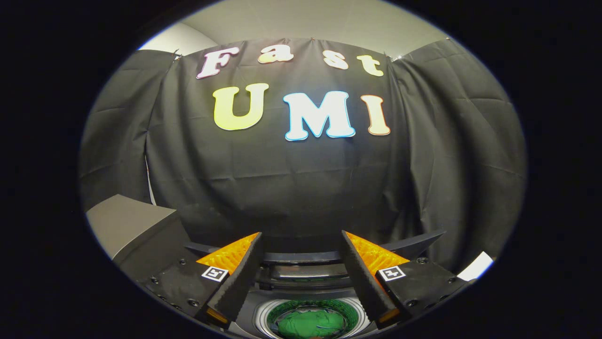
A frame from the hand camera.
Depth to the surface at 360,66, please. 0.743 metres
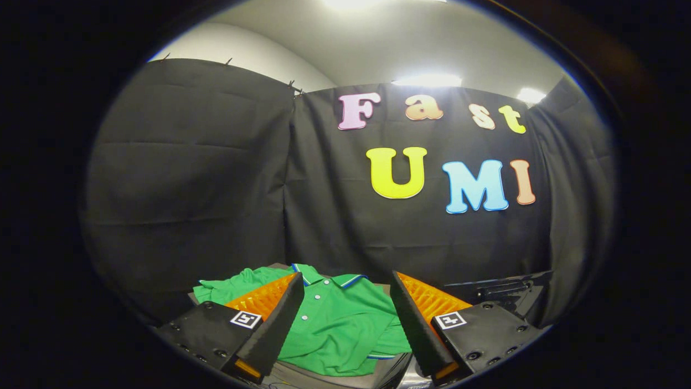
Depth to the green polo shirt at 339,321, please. 0.193 metres
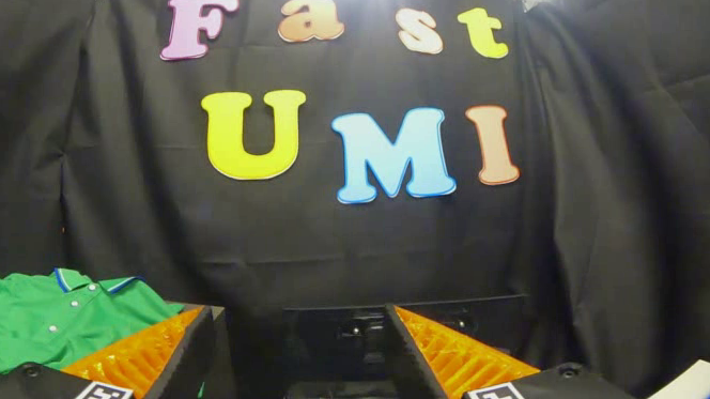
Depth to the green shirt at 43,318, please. 0.245 metres
